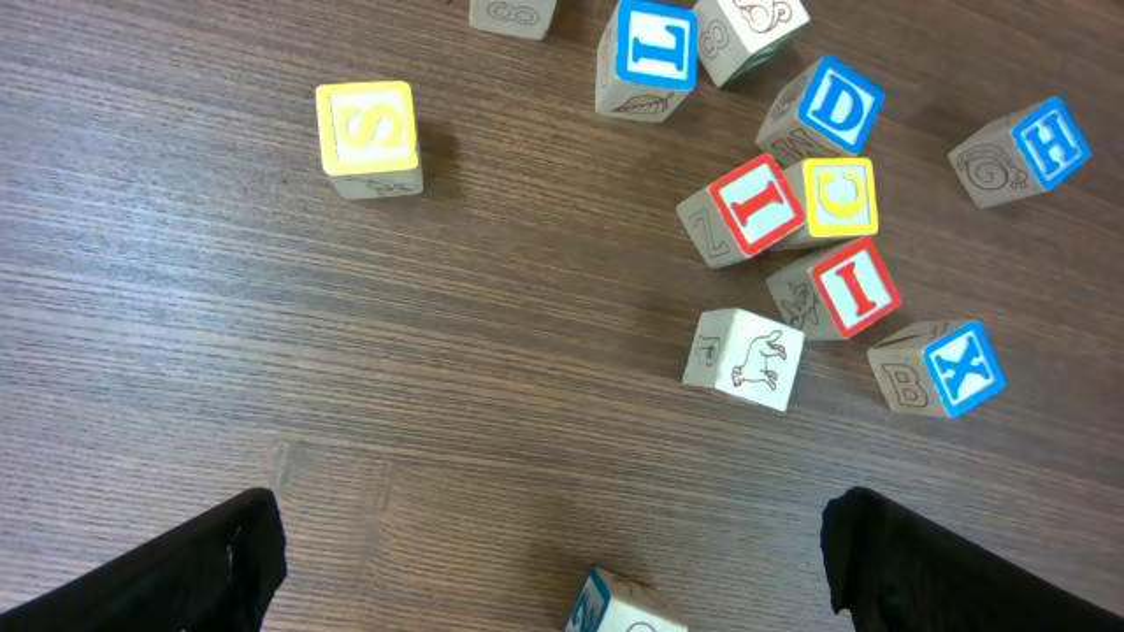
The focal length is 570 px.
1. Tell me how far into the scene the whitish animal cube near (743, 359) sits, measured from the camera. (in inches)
7.9 inches
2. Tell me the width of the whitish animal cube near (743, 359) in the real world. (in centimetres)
3.9 centimetres
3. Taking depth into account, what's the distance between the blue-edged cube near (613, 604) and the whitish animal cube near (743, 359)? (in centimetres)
9.3 centimetres
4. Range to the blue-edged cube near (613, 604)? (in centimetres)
18.5 centimetres
